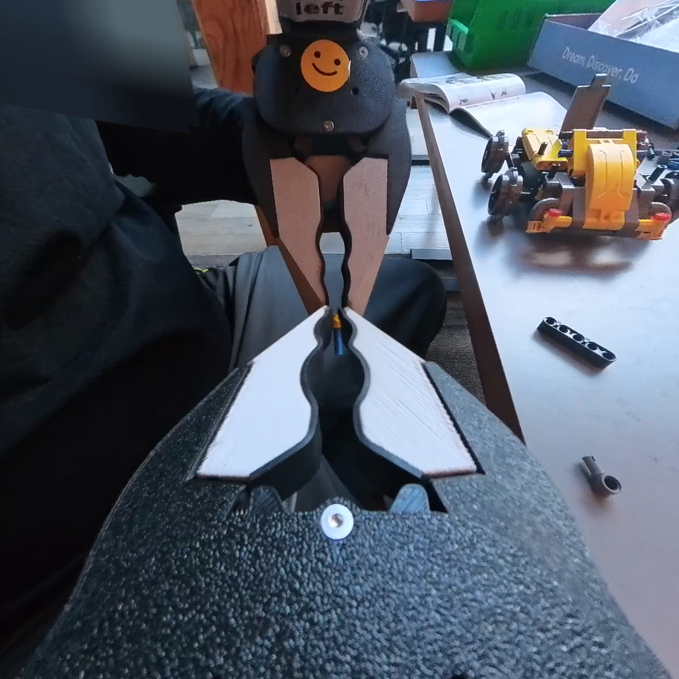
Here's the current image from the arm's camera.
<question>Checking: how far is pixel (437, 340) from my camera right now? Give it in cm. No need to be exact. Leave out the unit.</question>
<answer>100</answer>
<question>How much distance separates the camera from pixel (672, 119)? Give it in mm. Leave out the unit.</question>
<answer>320</answer>
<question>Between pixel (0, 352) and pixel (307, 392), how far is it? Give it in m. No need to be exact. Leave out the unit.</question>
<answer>0.16</answer>
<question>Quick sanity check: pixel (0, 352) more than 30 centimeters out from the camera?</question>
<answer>no</answer>
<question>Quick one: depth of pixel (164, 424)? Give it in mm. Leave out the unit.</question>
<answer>195</answer>
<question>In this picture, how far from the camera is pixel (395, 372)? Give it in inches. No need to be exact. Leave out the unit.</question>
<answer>4</answer>
